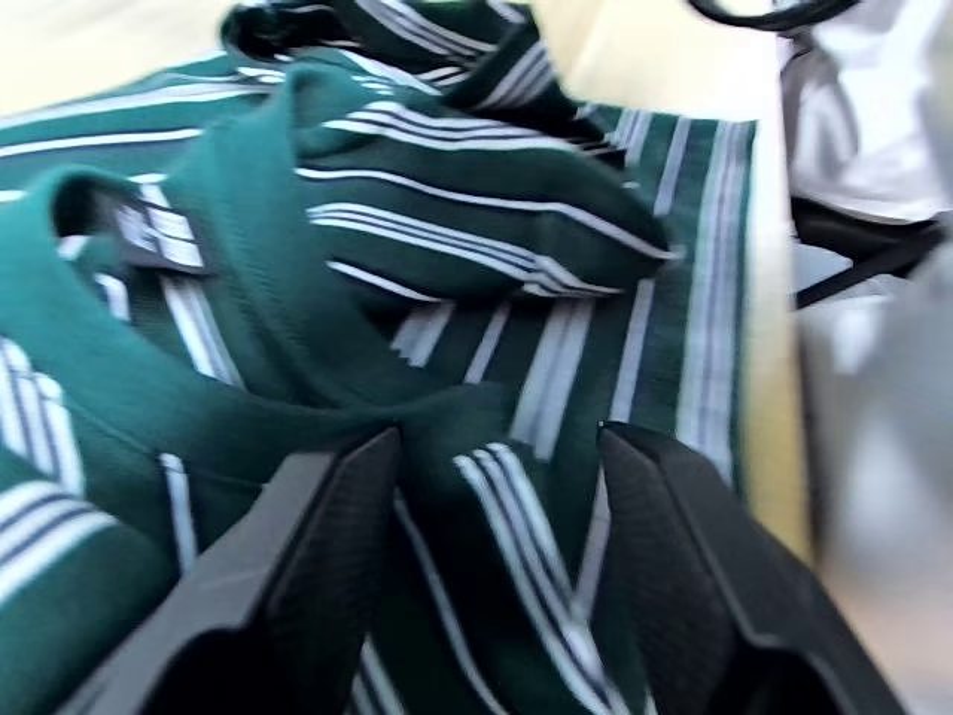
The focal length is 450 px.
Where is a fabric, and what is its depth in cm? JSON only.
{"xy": [487, 264], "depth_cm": 13.0}
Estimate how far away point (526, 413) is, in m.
0.118
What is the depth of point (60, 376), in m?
0.098
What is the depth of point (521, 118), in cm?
14.5
